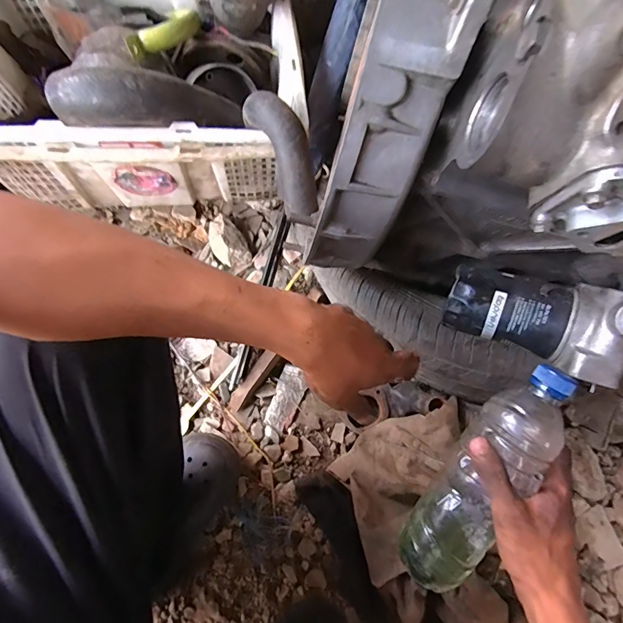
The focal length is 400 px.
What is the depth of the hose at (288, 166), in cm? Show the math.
Edges: (251, 93), (311, 225)
Physical span: about 18.3 cm
Span in pixels = sqrt((311 - 251)^2 + (225 - 93)^2) = 145 px
Distance = focal length * physical span / span in pixels = 400 * 18.3 / 145 = 50.5 cm
